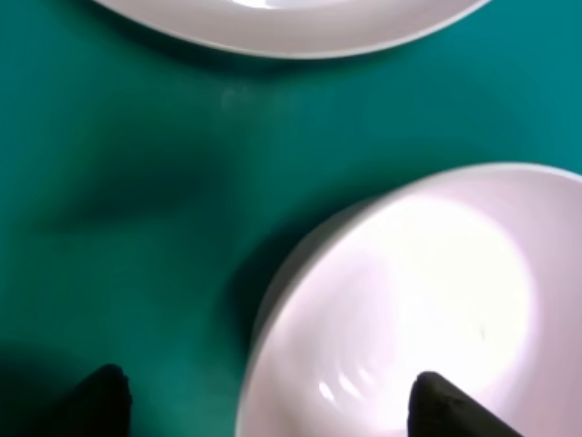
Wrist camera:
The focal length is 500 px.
the point at (391, 72) camera distance: 0.151 m
spatial distance the point at (214, 95) to the point at (197, 329): 0.070 m
camera depth of the point at (197, 329): 0.150 m
camera-to-point at (573, 148) distance: 0.169 m
